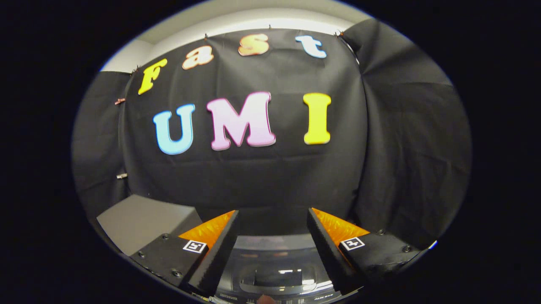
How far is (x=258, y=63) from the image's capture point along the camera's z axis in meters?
0.59

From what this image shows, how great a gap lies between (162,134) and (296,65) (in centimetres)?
93.2

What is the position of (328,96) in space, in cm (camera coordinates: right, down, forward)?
(30.2, -38.3, 64.6)

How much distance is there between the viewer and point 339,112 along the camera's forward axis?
2.186 feet

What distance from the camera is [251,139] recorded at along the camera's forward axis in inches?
27.14

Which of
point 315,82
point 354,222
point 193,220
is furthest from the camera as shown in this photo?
point 354,222

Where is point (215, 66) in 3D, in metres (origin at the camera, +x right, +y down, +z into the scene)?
(-0.335, -0.614, 0.584)

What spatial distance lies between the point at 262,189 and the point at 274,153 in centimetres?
23.9

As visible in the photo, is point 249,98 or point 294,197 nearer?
point 249,98

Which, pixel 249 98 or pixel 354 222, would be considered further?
pixel 354 222

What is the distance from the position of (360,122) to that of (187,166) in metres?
1.07

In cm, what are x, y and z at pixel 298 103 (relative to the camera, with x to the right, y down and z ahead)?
(13.2, -32.3, 65.5)

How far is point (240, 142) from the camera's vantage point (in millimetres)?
692

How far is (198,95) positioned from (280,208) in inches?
35.04

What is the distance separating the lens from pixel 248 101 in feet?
2.13

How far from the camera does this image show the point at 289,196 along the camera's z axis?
0.76 meters

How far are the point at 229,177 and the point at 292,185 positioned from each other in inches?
13.75

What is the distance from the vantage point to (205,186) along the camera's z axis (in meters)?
0.74

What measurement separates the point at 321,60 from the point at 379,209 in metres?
1.07

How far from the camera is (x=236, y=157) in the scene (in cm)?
70.7

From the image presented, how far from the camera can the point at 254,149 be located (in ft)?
2.30

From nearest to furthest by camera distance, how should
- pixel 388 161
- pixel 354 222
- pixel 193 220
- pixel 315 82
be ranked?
pixel 193 220 → pixel 388 161 → pixel 315 82 → pixel 354 222
